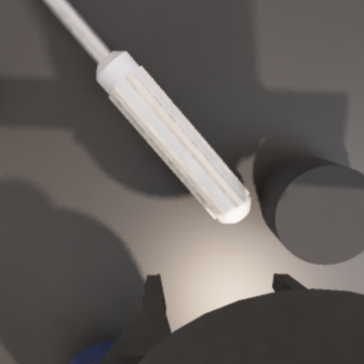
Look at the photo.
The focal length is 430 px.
Is the target, the cylinder, left or right of where the fingers are?
Answer: To bring the tool in line with the cylinder, nudge it right.
does the gripper need to shift left to line up with the screwdriver
Answer: Yes
In the wrist image, what vertical offset does the cylinder have from the end effector's pointing axis (cm)?
Answer: The up/down offset of the cylinder from the tool axis, in the gripper frame, is 1.2cm up.
how much further forward from the jaw tips to the cylinder
Give it in cm.
Answer: Along where the gripper points, the separation between its tips and the cylinder is 2.3cm.
